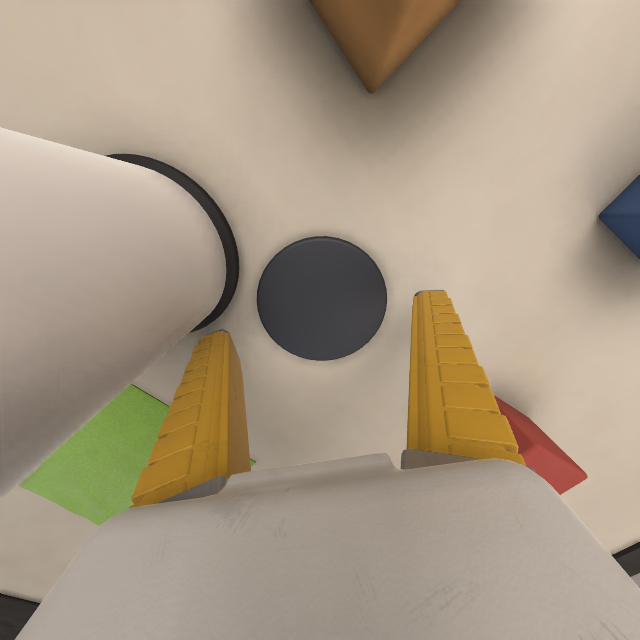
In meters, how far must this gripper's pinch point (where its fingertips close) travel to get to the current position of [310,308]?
0.026

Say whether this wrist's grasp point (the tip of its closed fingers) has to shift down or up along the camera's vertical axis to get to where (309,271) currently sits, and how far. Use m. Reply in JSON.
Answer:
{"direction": "up", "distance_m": 0.041}

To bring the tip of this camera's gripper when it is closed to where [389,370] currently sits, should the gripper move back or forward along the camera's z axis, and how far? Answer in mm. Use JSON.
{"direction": "forward", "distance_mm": 48}

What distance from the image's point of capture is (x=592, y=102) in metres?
0.143

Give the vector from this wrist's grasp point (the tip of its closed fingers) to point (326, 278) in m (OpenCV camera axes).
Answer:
(0.003, -0.036, 0.010)

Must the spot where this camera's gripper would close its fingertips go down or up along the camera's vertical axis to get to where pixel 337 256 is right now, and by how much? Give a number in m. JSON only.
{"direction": "up", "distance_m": 0.051}

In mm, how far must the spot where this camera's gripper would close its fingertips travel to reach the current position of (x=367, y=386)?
88

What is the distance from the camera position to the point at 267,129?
0.149 metres

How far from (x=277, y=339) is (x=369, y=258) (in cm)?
9.4

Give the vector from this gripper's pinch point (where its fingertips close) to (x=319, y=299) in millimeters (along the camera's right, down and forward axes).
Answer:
(-2, -22, 16)

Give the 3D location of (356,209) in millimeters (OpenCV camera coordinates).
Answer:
(25, -75, 166)

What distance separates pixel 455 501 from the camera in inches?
1.49

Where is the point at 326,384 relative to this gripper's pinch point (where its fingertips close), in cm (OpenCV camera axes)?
(0.4, 5.2, 5.4)

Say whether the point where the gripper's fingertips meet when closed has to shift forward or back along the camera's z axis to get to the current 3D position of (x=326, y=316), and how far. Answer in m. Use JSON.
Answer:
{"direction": "forward", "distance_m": 0.022}

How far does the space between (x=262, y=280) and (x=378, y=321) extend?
0.093 metres

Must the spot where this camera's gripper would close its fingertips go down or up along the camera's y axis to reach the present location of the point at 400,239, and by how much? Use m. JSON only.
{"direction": "up", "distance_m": 0.063}

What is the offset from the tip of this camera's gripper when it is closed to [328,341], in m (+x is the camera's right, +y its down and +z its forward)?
(0.005, 0.011, 0.030)

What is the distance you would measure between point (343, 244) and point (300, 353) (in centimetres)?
9.2

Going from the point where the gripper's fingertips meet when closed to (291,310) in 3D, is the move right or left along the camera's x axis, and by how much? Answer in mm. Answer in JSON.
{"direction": "left", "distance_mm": 23}

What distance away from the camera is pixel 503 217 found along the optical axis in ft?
0.550
